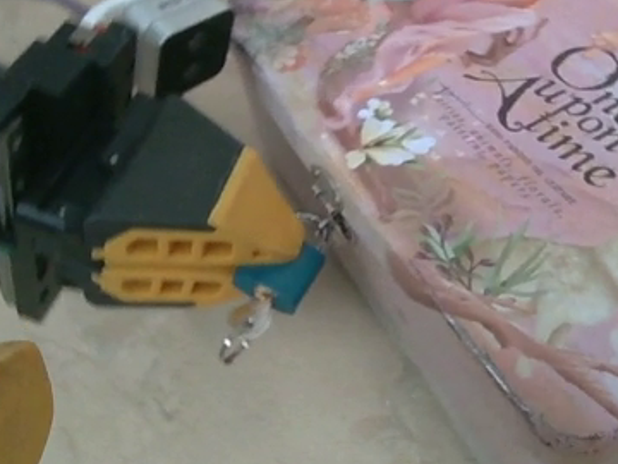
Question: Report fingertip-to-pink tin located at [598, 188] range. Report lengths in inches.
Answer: ~6.1 inches.

